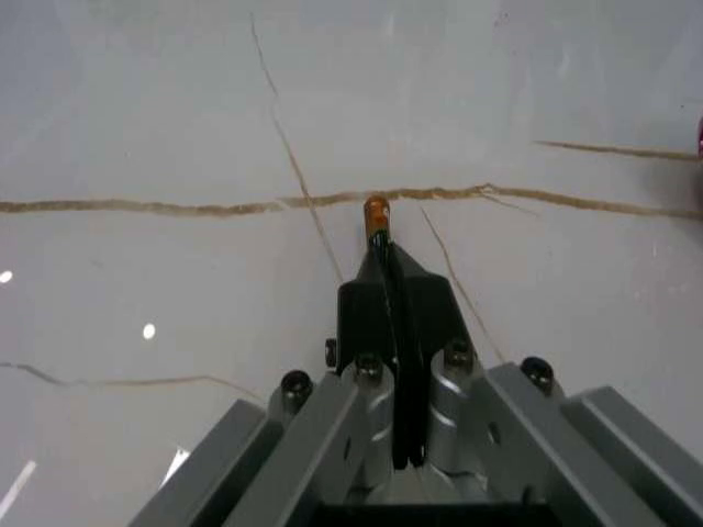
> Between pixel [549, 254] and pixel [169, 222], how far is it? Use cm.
16.2 cm
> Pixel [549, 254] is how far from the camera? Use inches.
5.6 in
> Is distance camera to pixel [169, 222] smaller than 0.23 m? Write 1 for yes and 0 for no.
1
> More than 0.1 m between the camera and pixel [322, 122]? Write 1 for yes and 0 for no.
1
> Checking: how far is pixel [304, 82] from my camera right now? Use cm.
20.3 cm
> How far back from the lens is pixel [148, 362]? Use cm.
12.7 cm
